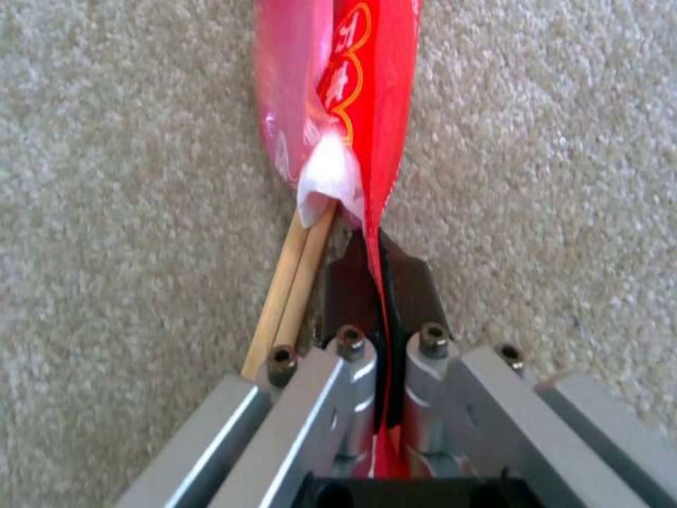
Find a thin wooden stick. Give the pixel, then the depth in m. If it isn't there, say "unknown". 285,288, 0.156 meters
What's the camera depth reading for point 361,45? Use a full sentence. In camera coordinates, point 361,45 has a depth of 0.132 meters.
